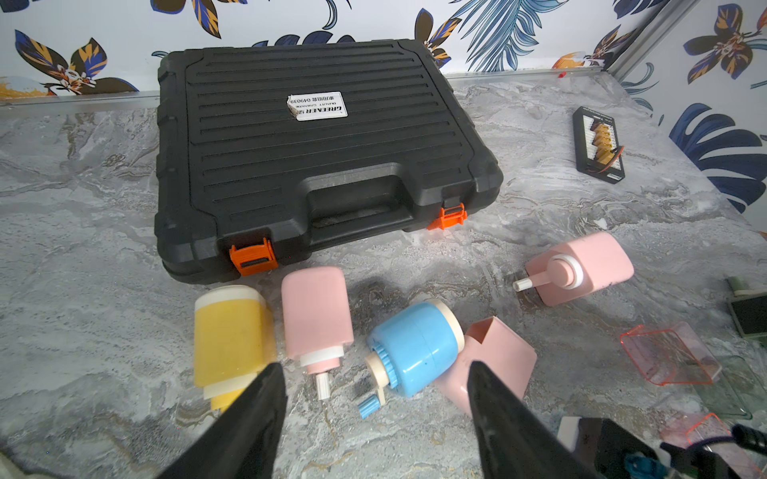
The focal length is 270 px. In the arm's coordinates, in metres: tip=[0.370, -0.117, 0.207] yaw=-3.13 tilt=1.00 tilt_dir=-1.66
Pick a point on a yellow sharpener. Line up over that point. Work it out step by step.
Yellow sharpener: pixel (231, 336)
Where the gripper would land: (346, 387)
Offset right in the picture ≈ -0.091 m
Offset up in the picture ≈ 0.029 m
Picture right, in the arm's axes = (cos(yaw), sin(yaw)) = (cos(-3.13), sin(-3.13)) = (-1.000, -0.012)
Picture up, in the arm's axes = (-sin(yaw), cos(yaw)) = (0.012, -1.000)
Move = offset right · picture right + offset up · picture up = -0.091 · (-1.000, -0.012) + 0.029 · (0.012, -1.000) = (0.091, -0.028) m
New position = tip + move = (0.370, -0.117) + (0.091, -0.028) = (0.461, -0.145) m
Length of the move = √(0.091² + (-0.028)²) = 0.095 m
Lined up already (within 0.02 m)? 0.095 ≥ 0.02, so no
